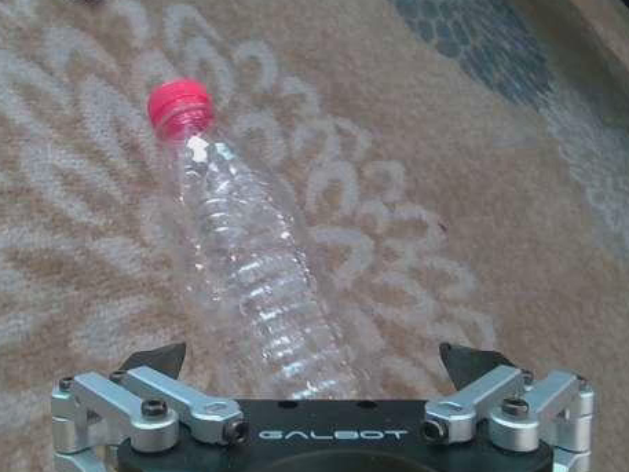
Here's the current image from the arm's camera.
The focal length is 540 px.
The surface at (621,11) appears at a camera distance of 143.2 cm.
The camera is separated from the surface at (399,50) by 53.9 cm.
A straight line from the surface at (11,458) to the surface at (621,11) would be 168.5 cm long.
The actual distance between the surface at (233,4) and the surface at (237,57) is close to 6.1 cm.
The surface at (237,57) and the surface at (17,230) differ in depth, and the closer of them is the surface at (17,230).
